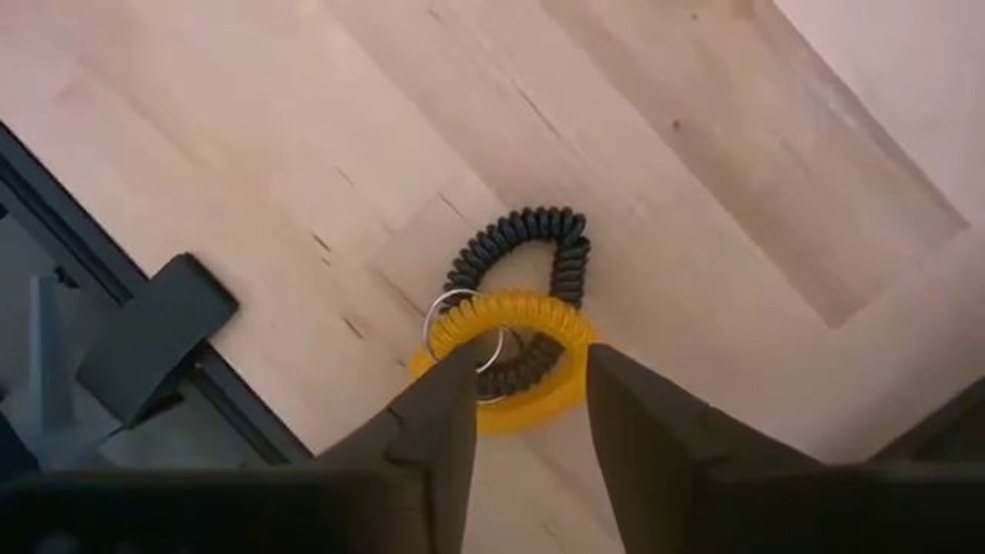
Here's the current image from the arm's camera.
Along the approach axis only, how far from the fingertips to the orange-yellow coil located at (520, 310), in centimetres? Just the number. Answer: 2.9
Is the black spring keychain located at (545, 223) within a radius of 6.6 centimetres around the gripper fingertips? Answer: yes
